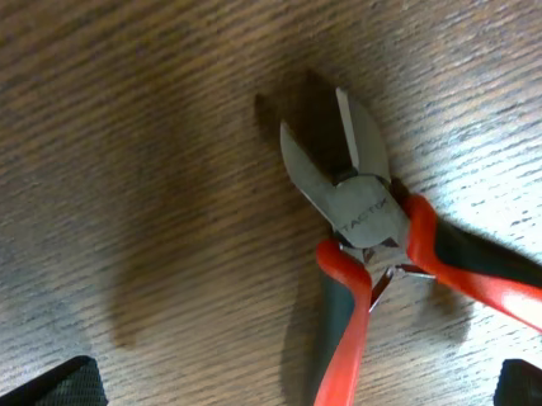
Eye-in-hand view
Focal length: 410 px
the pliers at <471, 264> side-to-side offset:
4 cm to the right
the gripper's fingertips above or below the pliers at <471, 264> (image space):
below
